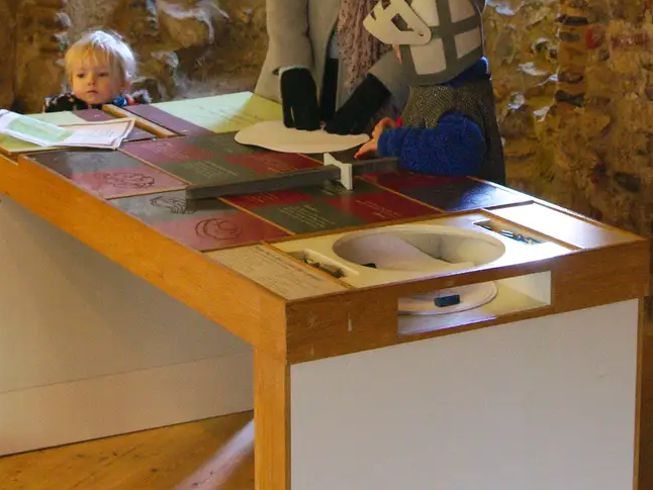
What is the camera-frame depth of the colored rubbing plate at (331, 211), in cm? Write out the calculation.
Edges: (229, 200), (434, 214)
Real span across the line of sight ≈ 38.3 cm
Span in the image = √((434 - 229)² + (214 - 200)²) = 205 px
Focal length ≈ 1560 px
Depth = focal length · real span / span in the image = 1560 · 38.3 / 205 = 291.5 cm
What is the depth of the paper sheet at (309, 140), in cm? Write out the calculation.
Edges: (240, 130), (356, 148)
Real span across the line of sight ≈ 25.3 cm
Span in the image = √((356 - 240)² + (148 - 130)²) = 117 px
Depth = focal length · real span / span in the image = 1560 · 25.3 / 117 = 337.3 cm
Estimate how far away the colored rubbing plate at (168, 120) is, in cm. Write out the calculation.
Edges: (129, 111), (210, 131)
Real span across the line of sight ≈ 19.3 cm
Span in the image = √((210 - 129)² + (131 - 111)²) = 83 px
Depth = focal length · real span / span in the image = 1560 · 19.3 / 83 = 362.7 cm
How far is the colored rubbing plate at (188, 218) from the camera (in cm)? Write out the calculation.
Edges: (123, 198), (272, 242)
Real span across the line of sight ≈ 28.3 cm
Span in the image = √((272 - 123)² + (242 - 198)²) = 155 px
Depth = focal length · real span / span in the image = 1560 · 28.3 / 155 = 284.8 cm
